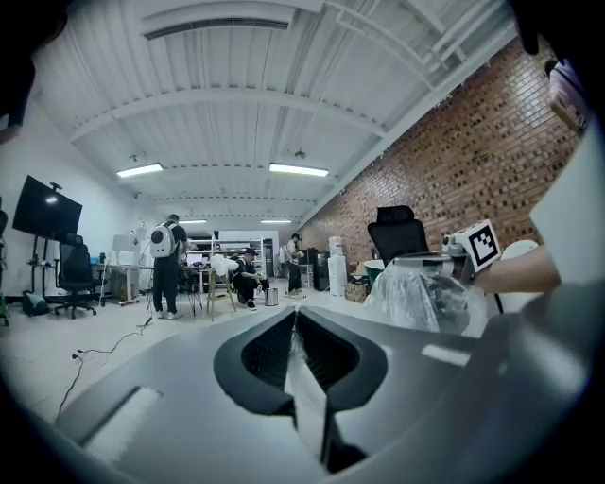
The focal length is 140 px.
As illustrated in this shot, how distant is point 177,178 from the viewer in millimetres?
2795

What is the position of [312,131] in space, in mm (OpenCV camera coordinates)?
(256, -1907, 2156)

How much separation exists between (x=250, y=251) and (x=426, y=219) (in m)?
2.98

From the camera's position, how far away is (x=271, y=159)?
2.80m

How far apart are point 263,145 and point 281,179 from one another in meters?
1.20

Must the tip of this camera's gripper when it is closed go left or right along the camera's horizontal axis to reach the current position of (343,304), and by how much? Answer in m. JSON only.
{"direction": "right", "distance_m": 0.760}

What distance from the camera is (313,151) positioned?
2.66 metres

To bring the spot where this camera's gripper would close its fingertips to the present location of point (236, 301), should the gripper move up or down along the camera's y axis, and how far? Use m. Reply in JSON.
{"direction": "down", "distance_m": 1.294}

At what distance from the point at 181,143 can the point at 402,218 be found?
11.622 feet

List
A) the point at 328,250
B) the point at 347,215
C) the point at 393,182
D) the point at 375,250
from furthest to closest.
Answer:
the point at 328,250 → the point at 347,215 → the point at 375,250 → the point at 393,182

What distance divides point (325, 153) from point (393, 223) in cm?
235.9

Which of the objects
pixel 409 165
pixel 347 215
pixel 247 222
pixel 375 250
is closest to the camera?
pixel 409 165

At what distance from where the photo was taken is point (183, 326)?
51.19 inches

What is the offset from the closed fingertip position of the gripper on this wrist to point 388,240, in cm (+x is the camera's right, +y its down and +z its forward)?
(72.2, -4.8, 92.0)

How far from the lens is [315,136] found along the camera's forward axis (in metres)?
2.26

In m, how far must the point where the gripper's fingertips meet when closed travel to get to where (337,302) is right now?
2.59

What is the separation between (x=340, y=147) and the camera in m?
2.53

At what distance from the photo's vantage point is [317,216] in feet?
15.52

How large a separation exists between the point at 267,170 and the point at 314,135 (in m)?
1.33

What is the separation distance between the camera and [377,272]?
5.034 feet

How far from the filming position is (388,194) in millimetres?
2056

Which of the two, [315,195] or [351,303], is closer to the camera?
[351,303]

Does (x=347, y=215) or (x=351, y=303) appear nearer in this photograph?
(x=351, y=303)

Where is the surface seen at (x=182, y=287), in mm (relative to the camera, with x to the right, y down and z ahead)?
(-3397, 1421, 3437)

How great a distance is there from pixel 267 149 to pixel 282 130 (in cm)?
53.1

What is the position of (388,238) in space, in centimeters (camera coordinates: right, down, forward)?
(73.5, -1.0, 103.8)

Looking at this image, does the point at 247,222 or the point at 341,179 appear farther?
the point at 247,222
